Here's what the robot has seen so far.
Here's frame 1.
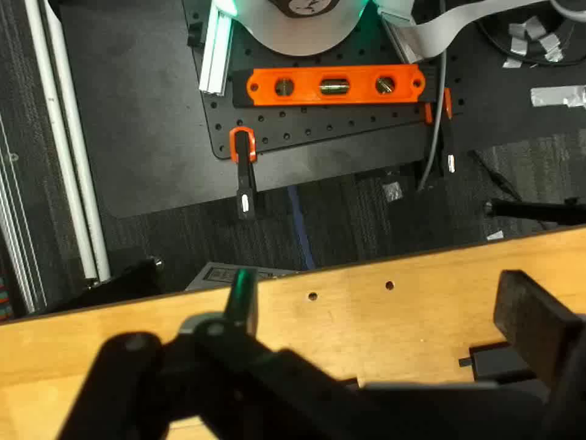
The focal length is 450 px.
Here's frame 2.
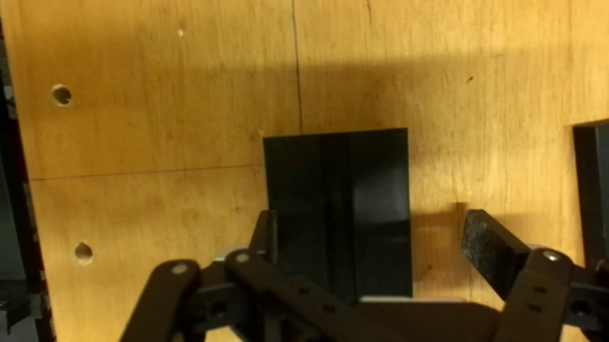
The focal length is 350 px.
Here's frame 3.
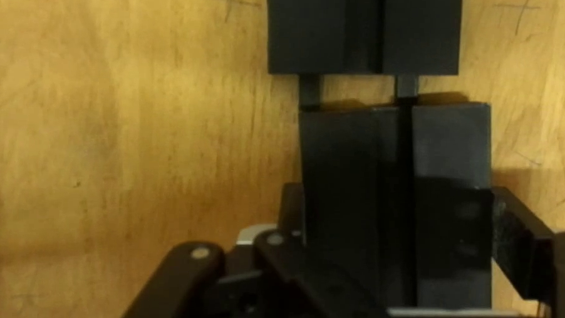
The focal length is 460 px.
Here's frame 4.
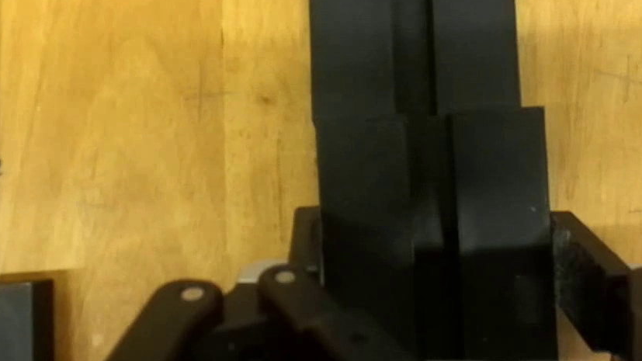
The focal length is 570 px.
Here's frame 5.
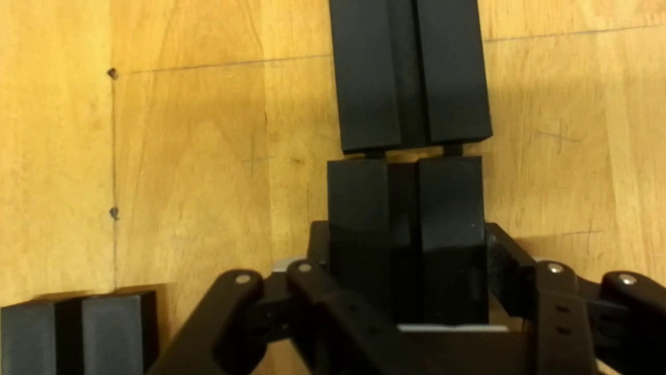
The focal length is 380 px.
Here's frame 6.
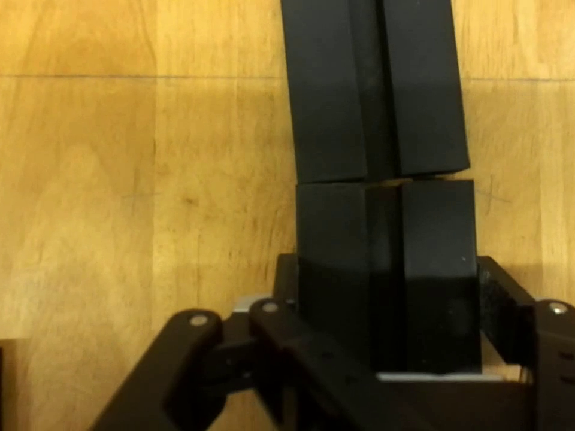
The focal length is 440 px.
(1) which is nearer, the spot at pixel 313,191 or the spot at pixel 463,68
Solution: the spot at pixel 313,191
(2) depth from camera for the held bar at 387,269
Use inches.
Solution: 6.2 inches
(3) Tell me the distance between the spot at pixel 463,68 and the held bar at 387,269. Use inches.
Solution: 3.5 inches
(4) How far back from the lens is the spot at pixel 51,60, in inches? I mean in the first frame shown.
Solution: 55.6 inches
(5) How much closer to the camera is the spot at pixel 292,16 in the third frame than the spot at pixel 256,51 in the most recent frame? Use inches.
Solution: 1.2 inches
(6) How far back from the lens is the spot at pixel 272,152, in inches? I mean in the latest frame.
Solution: 6.9 inches
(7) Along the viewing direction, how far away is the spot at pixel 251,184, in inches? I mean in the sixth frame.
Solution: 6.9 inches
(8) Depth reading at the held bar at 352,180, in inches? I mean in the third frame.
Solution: 6.0 inches
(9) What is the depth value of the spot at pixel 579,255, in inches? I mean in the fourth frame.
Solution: 5.6 inches
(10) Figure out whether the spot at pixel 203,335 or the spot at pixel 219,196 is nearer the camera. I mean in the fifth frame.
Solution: the spot at pixel 203,335
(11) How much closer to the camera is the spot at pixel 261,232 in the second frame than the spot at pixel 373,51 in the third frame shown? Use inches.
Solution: 0.8 inches
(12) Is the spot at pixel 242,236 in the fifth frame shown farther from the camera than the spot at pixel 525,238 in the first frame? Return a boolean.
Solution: false
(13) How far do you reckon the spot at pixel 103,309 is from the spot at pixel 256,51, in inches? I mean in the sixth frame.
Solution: 4.6 inches
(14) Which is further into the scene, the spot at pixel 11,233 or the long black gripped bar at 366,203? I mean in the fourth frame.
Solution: the spot at pixel 11,233
